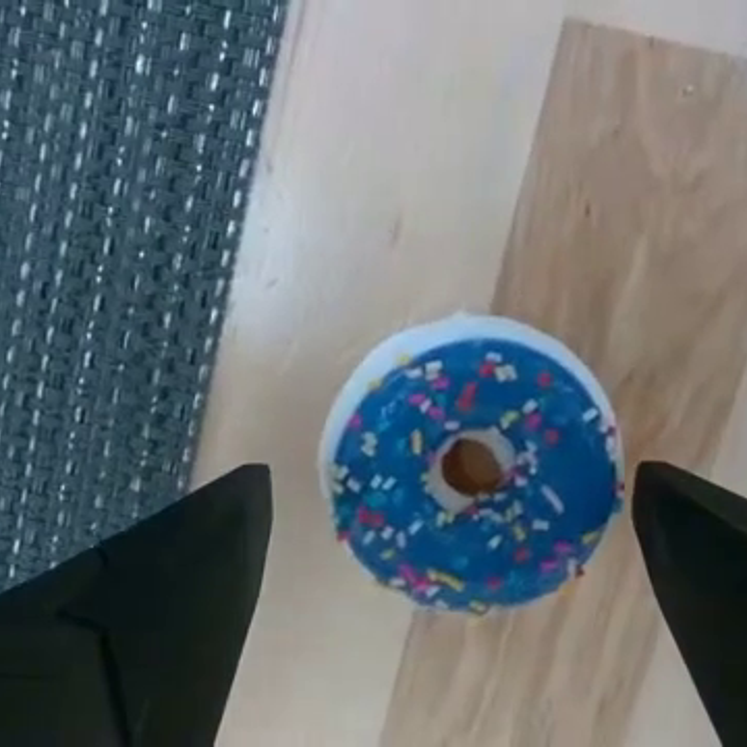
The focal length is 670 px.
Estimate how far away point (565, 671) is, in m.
0.13
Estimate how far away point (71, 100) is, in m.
0.11
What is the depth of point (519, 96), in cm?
11.2
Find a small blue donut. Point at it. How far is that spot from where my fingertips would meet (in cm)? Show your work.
Where the fingertips would meet: pixel (458, 497), depth: about 11.0 cm
Small blue donut: pixel (472, 559), depth: about 10.6 cm
Ahead = object depth - fingertip depth = 10.6 - 11.0 = -0.4 cm
Right of the fingertips: about 0.2 cm
Down from the fingertips: about 0.9 cm
Distance = sqrt(ahead^2 + right^2 + down^2) = sqrt((-0.4)^2 + 0.2^2 + 0.9^2) = 1.0 cm
